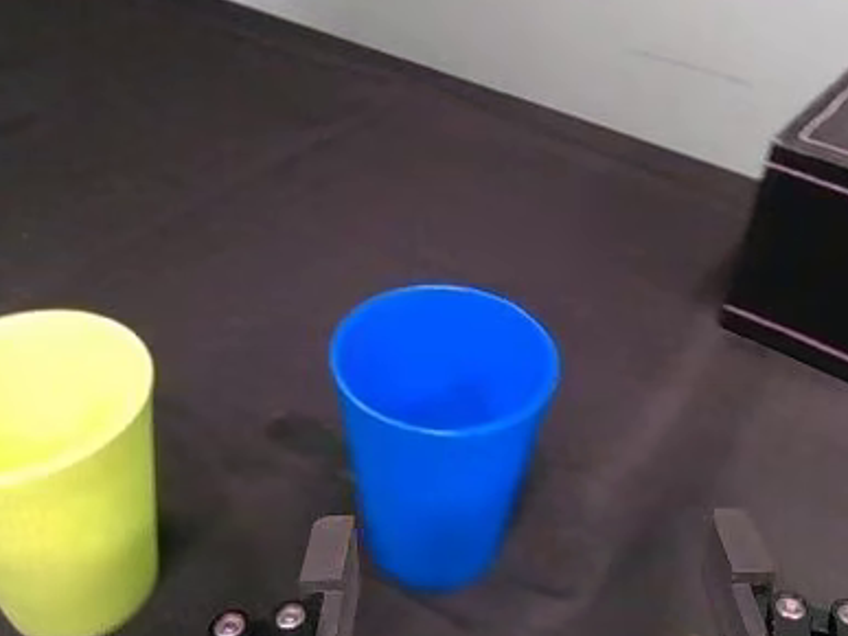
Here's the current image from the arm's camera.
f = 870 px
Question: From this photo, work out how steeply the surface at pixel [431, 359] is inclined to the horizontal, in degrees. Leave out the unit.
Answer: 81

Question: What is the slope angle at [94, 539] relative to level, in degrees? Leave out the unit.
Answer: 83

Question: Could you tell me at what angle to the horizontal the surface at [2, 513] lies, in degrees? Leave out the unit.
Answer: 84

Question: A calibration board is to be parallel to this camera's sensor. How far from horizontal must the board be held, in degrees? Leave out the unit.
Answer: 51

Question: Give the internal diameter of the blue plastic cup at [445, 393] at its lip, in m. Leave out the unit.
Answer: 0.06

